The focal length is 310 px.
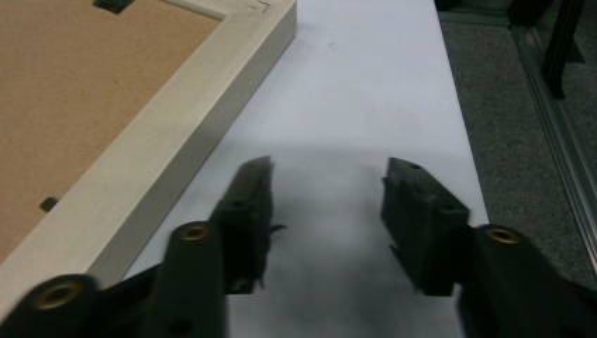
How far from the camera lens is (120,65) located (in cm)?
13.8

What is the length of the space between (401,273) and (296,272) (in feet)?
0.12

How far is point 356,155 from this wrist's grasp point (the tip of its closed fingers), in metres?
0.02

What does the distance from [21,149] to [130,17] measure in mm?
81

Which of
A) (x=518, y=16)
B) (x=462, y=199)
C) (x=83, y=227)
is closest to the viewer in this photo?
(x=83, y=227)

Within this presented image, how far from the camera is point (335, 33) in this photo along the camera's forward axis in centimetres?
15.9

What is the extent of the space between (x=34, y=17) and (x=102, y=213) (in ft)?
0.42

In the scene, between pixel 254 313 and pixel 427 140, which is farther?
pixel 427 140

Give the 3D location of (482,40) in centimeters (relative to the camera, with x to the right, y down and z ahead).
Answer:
(65.7, -45.8, 108.3)

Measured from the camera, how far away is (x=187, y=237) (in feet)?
0.22

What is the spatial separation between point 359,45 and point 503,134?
3.064 feet

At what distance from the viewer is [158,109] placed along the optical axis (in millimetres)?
114

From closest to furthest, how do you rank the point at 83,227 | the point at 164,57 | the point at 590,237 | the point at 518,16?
the point at 83,227 < the point at 164,57 < the point at 590,237 < the point at 518,16

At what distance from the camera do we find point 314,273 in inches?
4.06

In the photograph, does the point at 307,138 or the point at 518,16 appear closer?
the point at 307,138

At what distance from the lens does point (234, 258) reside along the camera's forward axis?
7.3cm

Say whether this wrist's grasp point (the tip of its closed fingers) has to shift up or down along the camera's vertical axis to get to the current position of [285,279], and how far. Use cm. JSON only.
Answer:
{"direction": "down", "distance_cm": 3.1}

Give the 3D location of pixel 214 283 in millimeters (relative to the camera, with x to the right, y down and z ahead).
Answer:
(-15, 21, 54)

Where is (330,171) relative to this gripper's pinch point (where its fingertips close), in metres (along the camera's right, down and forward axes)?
(0.004, -0.006, 0.009)

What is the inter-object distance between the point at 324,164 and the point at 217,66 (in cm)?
5.8

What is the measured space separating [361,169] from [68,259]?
0.10 meters

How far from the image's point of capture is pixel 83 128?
0.400 ft

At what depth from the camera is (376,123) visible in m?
0.13

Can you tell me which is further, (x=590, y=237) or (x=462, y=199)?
(x=590, y=237)

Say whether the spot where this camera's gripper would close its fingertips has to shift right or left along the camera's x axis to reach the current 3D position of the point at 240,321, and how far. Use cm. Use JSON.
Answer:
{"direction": "left", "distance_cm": 2.7}

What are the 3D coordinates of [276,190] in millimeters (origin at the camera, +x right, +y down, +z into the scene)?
(-8, 9, 117)

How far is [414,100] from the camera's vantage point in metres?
0.14
